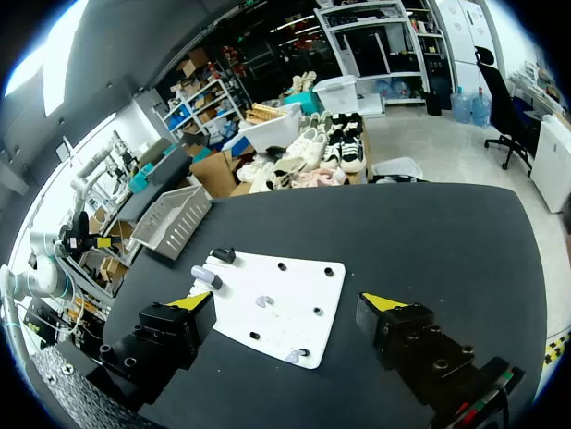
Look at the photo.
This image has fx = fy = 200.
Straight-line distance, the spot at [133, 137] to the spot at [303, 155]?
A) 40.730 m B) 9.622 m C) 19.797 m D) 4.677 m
D
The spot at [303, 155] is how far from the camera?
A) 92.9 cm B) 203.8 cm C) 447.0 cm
A
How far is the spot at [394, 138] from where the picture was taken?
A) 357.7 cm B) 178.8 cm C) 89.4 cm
B
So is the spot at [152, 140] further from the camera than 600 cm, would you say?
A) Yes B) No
B
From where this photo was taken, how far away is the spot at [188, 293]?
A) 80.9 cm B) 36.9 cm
B
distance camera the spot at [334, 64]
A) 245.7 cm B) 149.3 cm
A
